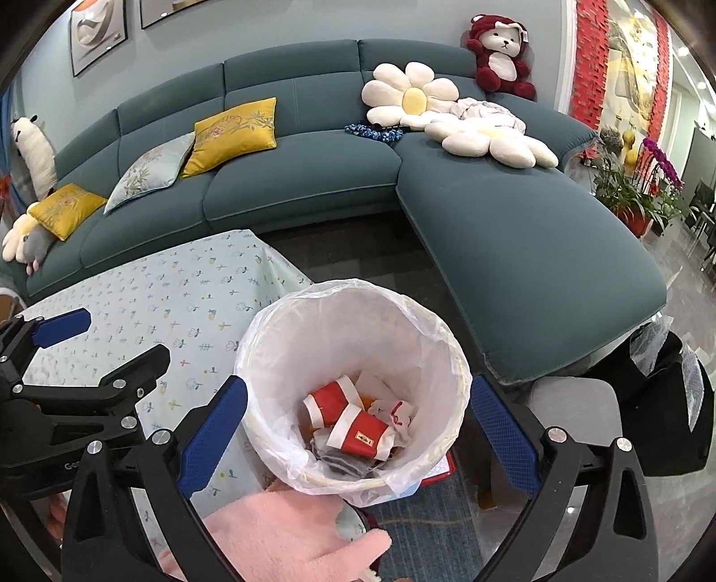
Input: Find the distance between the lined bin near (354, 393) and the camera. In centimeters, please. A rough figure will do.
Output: Along the camera's viewing axis, the lined bin near (354, 393) is 42 cm out.
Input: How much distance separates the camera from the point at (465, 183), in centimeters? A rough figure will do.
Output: The point at (465, 183) sits 66 cm from the camera.
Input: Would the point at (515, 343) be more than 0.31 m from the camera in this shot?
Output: yes
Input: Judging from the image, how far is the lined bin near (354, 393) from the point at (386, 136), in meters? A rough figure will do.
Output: The direct distance between the lined bin near (354, 393) and the point at (386, 136) works out to 0.95 m.
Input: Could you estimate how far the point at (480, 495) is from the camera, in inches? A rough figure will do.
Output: In camera coordinates, the point at (480, 495) has a depth of 20 in.
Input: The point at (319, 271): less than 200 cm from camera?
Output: yes
